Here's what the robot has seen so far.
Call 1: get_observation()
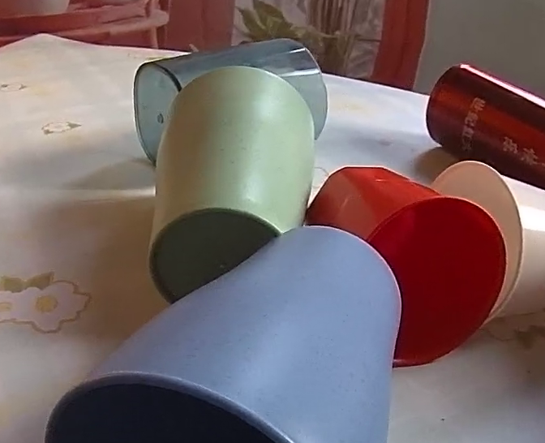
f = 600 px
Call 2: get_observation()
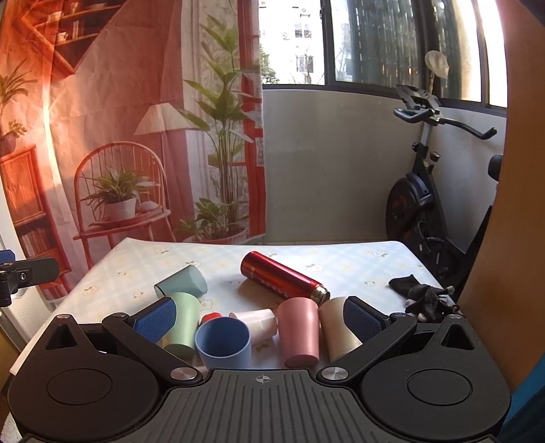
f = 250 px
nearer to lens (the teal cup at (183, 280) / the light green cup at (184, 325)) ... The light green cup.
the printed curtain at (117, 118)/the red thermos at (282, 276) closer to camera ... The red thermos.
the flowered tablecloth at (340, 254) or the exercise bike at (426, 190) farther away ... The exercise bike.
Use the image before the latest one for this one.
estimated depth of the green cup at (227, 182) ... 212 mm.
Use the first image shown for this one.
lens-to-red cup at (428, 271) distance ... 214 mm.
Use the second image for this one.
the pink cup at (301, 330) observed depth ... 360 mm.
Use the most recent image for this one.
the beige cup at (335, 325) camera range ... 366 mm.
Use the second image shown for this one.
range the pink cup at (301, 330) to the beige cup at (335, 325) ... 56 mm.
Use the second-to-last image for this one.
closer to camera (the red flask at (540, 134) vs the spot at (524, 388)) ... The spot at (524, 388).
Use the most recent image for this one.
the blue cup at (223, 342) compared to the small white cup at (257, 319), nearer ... The blue cup.
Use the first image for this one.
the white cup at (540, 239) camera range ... 218 mm.
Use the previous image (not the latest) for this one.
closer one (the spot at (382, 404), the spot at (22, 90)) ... The spot at (382, 404).
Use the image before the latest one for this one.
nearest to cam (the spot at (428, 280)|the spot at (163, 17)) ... The spot at (428, 280).
